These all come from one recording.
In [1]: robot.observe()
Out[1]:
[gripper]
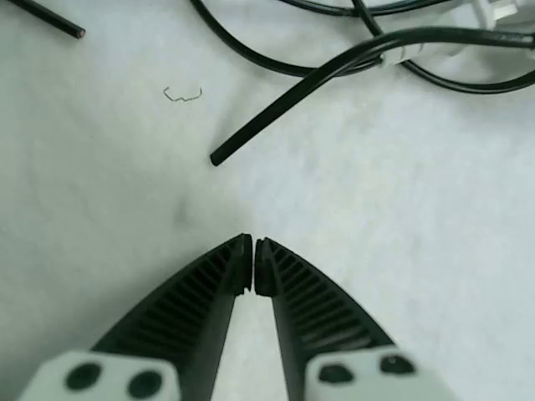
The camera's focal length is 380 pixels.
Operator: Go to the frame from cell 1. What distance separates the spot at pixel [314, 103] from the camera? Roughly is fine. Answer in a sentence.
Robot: The spot at pixel [314, 103] sits about 0.14 m away.
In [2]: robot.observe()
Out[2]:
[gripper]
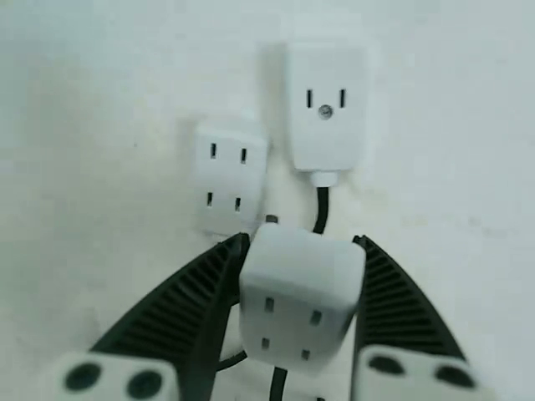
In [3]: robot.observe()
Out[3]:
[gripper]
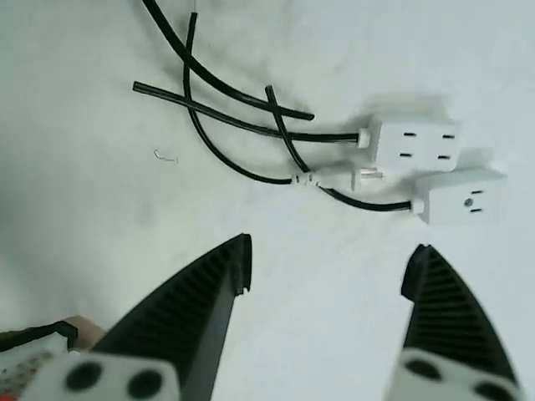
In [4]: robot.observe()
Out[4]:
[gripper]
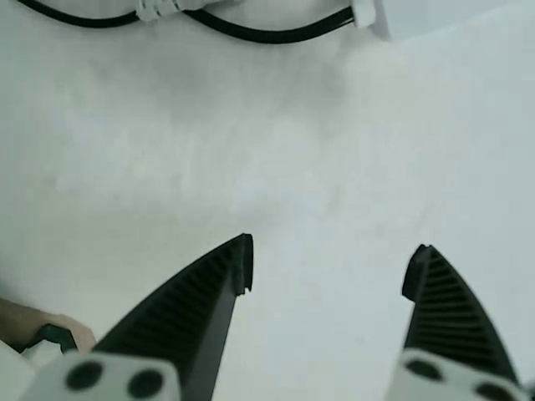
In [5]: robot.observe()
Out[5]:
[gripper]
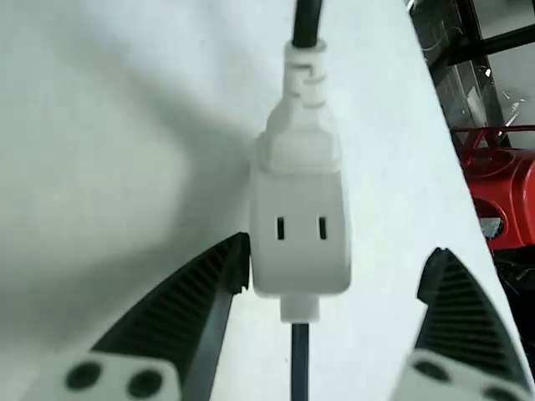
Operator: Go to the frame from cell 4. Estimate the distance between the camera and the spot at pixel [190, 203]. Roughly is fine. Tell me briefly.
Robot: Roughly 0.18 m.
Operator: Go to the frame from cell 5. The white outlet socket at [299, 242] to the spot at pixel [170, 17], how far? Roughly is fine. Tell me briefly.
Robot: Approximately 0.09 m.
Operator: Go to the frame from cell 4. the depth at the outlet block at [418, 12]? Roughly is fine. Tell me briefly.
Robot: Close to 0.13 m.
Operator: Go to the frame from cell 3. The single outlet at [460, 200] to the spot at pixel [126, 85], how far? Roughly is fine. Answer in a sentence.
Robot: I get 0.20 m.
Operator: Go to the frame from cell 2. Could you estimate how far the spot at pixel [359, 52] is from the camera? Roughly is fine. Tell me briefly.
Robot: Roughly 0.15 m.
